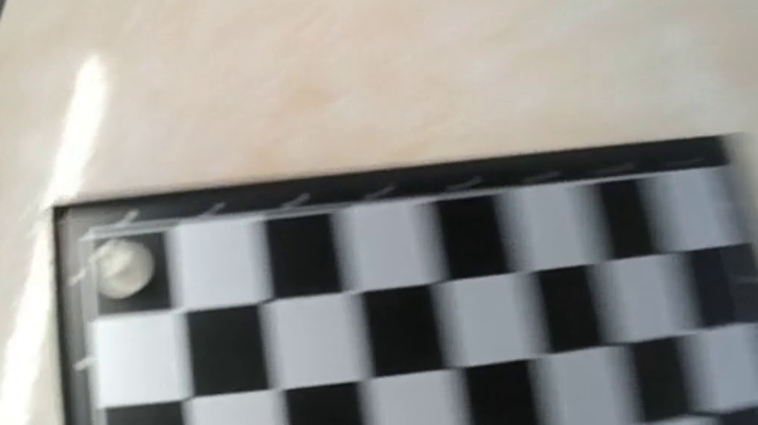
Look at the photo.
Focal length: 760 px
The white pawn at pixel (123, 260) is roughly 2.1 centimetres across.
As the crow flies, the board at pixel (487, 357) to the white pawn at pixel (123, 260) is 13.8 centimetres.
